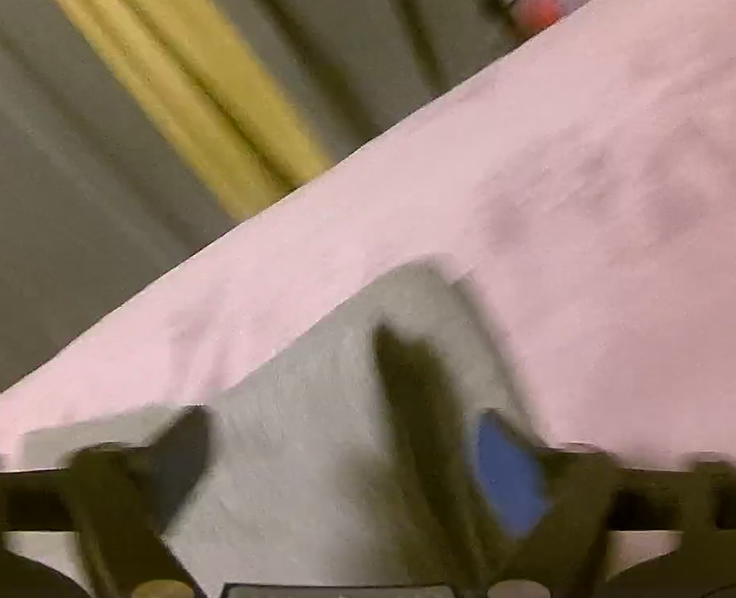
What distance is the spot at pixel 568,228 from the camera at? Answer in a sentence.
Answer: Looking through the camera, the spot at pixel 568,228 is about 0.322 m away.
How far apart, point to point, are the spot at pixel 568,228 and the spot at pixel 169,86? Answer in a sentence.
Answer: The distance separating the spot at pixel 568,228 and the spot at pixel 169,86 is roughly 1.005 m.
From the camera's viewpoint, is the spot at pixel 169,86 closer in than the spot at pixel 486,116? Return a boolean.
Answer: false
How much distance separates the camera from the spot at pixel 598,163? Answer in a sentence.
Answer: From where the picture was taken, the spot at pixel 598,163 is about 0.338 m away.
